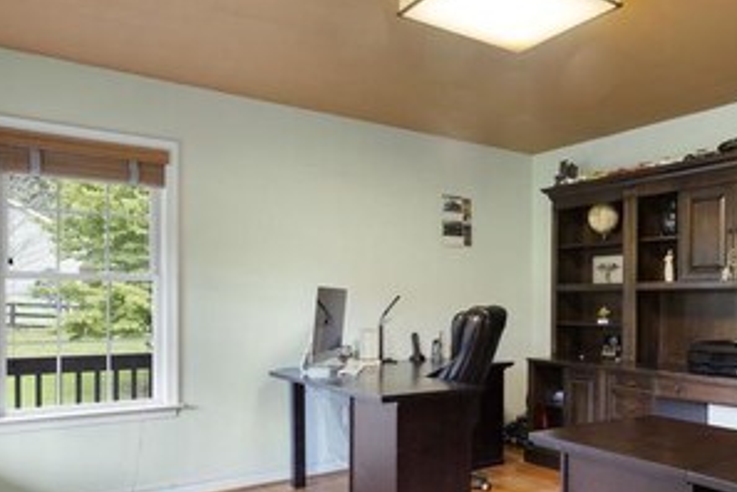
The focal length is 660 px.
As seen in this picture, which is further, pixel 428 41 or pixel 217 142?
pixel 217 142

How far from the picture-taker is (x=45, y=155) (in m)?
4.10

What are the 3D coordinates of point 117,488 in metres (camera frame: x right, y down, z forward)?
(-1.40, 1.43, 4.12)

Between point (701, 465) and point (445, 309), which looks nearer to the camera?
point (701, 465)

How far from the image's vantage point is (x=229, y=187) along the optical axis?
4.54 m

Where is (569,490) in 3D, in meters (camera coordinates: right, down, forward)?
(0.65, 0.79, 1.98)

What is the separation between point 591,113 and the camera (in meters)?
4.47

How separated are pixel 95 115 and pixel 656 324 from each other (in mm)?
3796

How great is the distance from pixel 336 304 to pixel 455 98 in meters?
1.53

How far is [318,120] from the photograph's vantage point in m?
4.84

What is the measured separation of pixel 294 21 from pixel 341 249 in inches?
73.0

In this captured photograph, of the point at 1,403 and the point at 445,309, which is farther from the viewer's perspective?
the point at 445,309

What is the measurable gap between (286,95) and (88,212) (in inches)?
53.0

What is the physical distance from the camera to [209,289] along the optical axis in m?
4.43

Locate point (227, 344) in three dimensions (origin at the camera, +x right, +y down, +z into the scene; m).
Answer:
(-0.85, 0.65, 4.46)

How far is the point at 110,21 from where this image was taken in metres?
3.57

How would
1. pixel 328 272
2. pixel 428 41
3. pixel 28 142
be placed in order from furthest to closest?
pixel 328 272, pixel 28 142, pixel 428 41

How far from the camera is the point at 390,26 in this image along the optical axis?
3302mm

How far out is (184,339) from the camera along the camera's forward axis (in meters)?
4.36

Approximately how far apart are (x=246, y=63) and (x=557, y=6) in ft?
6.26

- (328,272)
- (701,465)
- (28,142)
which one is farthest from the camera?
(328,272)

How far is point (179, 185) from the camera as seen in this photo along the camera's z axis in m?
4.40

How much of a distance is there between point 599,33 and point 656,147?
1.79m
